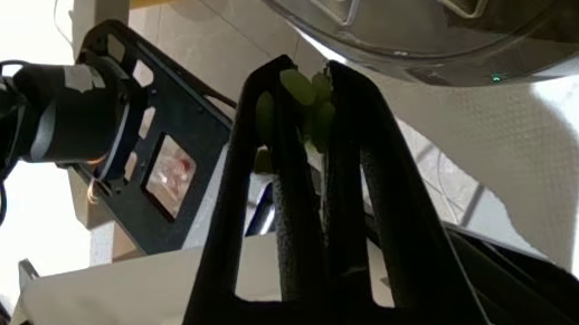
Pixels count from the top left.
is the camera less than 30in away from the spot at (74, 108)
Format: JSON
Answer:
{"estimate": true}
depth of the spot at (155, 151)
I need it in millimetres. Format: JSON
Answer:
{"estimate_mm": 603}
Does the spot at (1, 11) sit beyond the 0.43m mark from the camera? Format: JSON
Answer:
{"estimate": true}
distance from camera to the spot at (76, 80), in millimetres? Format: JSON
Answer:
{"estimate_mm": 580}
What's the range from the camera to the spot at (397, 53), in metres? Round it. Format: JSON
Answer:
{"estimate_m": 0.16}
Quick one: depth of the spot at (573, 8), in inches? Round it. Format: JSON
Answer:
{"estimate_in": 5}
